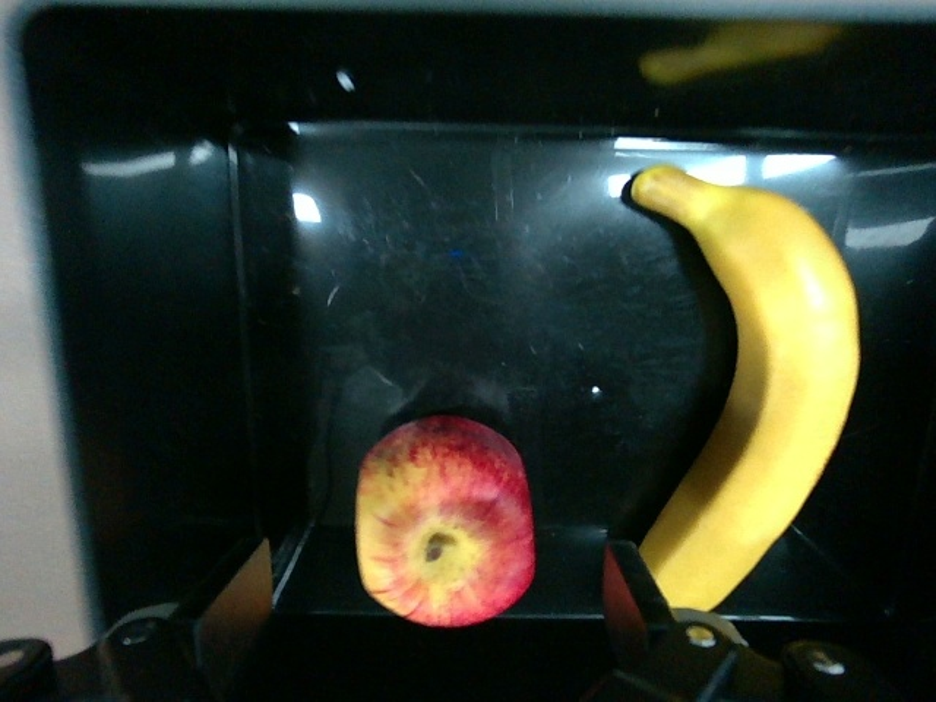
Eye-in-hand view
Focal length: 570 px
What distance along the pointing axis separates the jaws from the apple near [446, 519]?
Looking down the gripper's axis, the fingertips are behind the apple near [446, 519] by 24 millimetres.
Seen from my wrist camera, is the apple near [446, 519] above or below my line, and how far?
To line the gripper up with the apple near [446, 519] in its own frame, it must move 6 millimetres up.
